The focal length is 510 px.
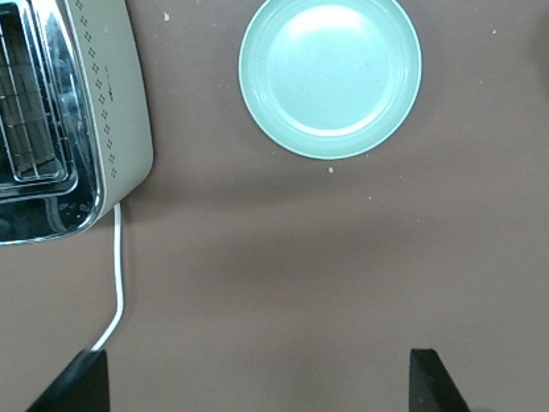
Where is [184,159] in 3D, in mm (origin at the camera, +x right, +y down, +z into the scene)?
(-106, -56, 603)

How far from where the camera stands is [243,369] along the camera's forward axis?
0.683 metres

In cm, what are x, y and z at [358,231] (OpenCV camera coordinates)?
(10.2, 3.0, 62.2)

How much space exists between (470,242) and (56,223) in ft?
1.517

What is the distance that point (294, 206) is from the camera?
0.616 meters

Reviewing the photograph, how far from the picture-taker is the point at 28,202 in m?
0.432

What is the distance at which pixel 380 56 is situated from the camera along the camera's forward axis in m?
0.552

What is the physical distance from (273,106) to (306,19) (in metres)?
0.102

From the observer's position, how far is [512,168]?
59.2 centimetres

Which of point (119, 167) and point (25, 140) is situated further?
point (119, 167)

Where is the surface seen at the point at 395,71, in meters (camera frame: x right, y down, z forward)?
(0.134, -0.149, 0.552)

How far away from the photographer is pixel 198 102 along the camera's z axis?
583 millimetres

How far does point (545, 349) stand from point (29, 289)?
0.663 meters

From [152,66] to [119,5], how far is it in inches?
3.05

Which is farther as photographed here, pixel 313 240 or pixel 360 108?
pixel 313 240

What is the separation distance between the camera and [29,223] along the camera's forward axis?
0.439 meters

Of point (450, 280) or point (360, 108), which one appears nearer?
point (360, 108)

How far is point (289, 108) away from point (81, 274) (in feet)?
1.086

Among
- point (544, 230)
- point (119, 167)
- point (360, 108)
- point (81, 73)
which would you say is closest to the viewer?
point (81, 73)

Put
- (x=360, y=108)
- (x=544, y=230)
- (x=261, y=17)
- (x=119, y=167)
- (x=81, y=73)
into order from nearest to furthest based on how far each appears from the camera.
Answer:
(x=81, y=73)
(x=119, y=167)
(x=261, y=17)
(x=360, y=108)
(x=544, y=230)

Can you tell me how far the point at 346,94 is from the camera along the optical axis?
1.864 ft

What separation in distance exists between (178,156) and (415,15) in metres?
0.313

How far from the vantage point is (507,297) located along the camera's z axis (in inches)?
25.21
